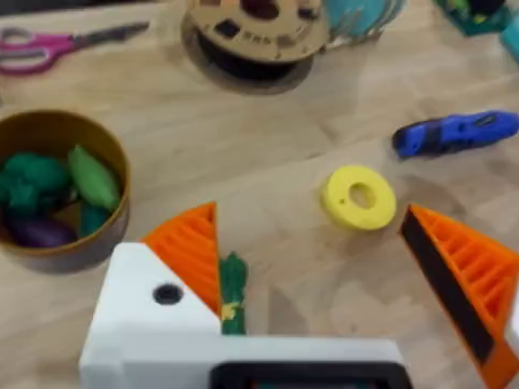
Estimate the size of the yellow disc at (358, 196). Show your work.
Real size ~ 9.2 cm
Edge pixels: (326, 183), (395, 212)
Apparent size = sqrt((395 - 326)**2 + (212 - 183)**2) = 75 px
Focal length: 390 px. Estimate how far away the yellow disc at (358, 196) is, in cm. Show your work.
Distance from the camera = focal length * real size / apparent size = 390 * 9.2 / 75 = 47.8 cm
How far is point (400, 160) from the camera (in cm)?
54.5
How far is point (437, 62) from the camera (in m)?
0.658
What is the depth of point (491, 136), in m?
0.554
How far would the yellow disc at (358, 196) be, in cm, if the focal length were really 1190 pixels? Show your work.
Distance from the camera = focal length * real size / apparent size = 1190 * 9.2 / 75 = 146.0 cm
